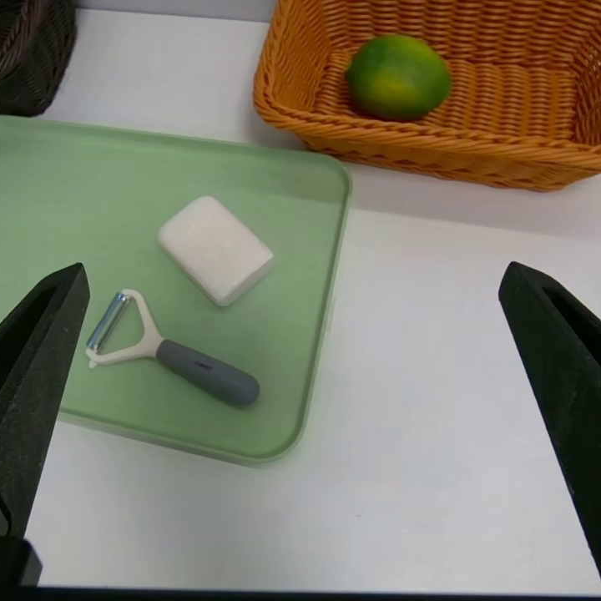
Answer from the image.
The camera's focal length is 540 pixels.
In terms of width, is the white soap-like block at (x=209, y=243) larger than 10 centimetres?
no
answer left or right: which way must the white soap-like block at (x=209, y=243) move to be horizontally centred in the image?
right
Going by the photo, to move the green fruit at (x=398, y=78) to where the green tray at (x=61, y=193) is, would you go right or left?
left
